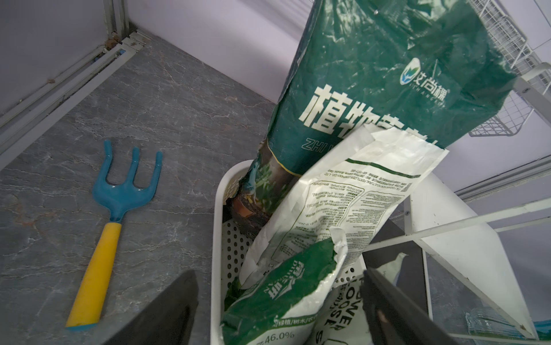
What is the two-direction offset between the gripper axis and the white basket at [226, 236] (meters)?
Left by 0.084 meters, down by 0.147 meters
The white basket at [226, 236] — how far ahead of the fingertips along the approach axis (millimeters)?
Approx. 177 millimeters
